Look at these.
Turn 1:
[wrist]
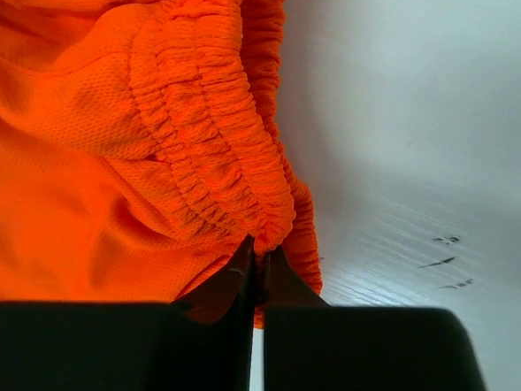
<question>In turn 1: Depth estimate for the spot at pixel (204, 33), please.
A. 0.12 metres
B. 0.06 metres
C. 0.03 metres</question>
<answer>A</answer>
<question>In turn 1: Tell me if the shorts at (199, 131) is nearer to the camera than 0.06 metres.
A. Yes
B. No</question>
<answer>B</answer>
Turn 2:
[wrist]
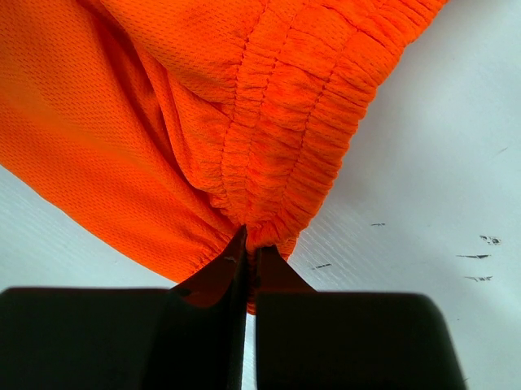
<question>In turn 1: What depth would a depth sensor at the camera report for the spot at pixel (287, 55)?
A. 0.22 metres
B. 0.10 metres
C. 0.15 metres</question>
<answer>C</answer>
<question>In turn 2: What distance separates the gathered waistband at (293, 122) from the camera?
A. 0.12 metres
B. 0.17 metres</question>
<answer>A</answer>
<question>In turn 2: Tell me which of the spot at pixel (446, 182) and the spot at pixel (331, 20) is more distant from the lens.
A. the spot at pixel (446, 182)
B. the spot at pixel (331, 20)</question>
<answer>A</answer>
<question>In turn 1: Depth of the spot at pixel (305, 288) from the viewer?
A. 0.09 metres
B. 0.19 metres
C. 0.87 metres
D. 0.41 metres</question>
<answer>A</answer>
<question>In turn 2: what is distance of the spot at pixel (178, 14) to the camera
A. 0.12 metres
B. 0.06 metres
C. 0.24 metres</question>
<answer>A</answer>
